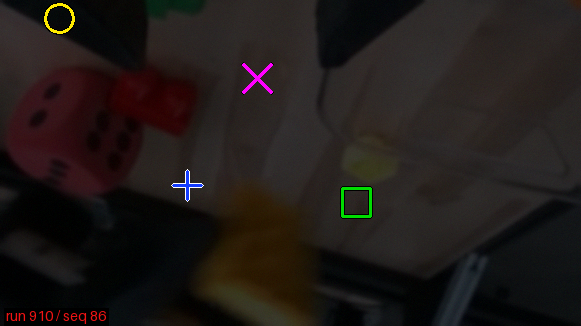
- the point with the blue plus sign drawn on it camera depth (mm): 621
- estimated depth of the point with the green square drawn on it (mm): 559
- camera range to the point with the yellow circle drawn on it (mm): 79
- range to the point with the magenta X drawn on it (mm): 418
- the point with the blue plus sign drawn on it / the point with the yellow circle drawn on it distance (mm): 549
